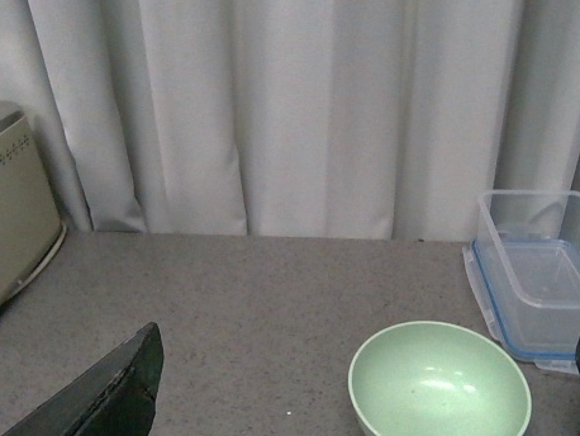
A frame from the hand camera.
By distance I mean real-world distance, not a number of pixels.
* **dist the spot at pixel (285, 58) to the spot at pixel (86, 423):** 52 cm.
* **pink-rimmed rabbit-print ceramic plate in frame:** No.
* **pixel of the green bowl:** (438, 398)
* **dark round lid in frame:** No.
